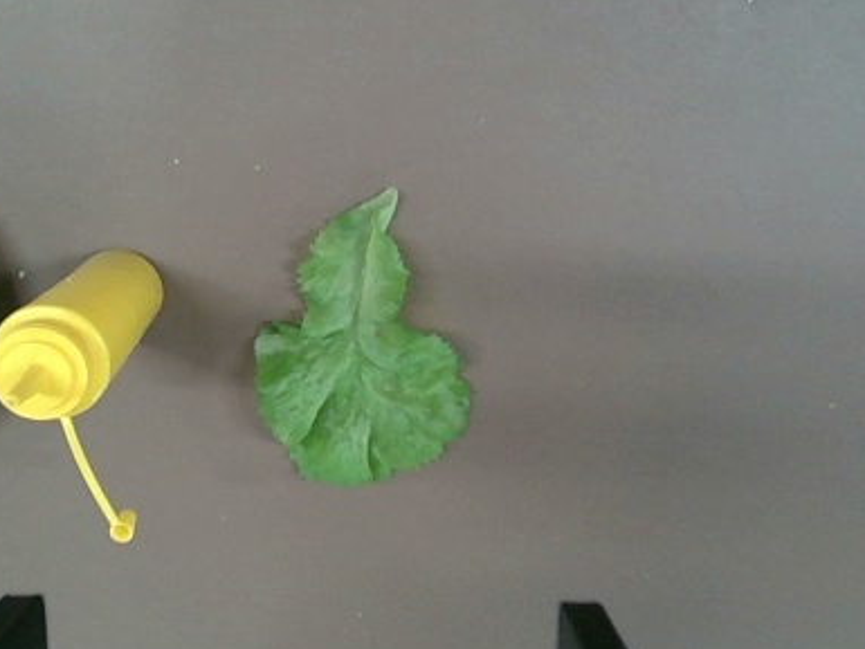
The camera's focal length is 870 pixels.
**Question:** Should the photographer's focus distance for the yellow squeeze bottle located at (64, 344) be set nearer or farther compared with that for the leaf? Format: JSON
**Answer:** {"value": "nearer"}

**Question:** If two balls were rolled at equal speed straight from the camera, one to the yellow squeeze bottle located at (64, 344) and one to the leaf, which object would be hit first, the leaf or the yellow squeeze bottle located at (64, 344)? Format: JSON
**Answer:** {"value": "the yellow squeeze bottle"}

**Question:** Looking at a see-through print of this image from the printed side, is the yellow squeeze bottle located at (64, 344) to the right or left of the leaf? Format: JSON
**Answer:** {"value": "left"}

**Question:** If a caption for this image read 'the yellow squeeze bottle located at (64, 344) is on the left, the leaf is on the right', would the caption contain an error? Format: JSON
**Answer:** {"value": "no"}

